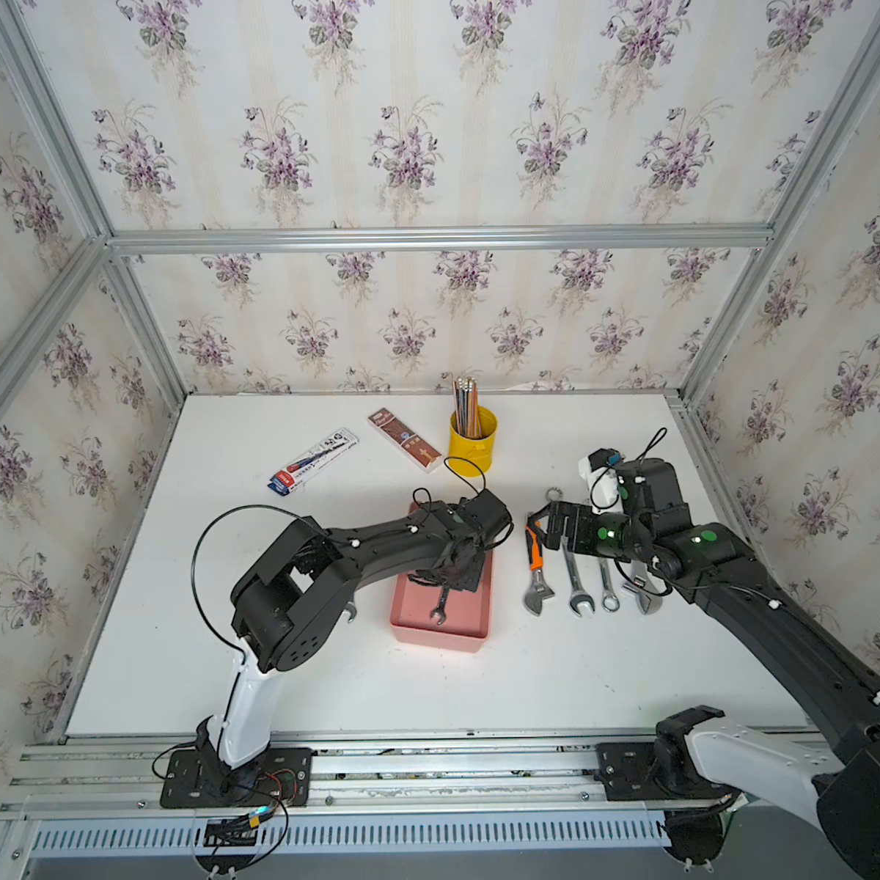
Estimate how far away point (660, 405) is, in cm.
122.8
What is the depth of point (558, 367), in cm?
123.2
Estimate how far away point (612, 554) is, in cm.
69.1
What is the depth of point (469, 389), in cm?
100.8
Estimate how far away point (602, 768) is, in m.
0.75
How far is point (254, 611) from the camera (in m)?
0.52
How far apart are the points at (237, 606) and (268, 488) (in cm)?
53.3
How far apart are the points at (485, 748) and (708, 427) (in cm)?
86.7
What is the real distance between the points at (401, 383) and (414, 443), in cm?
19.2
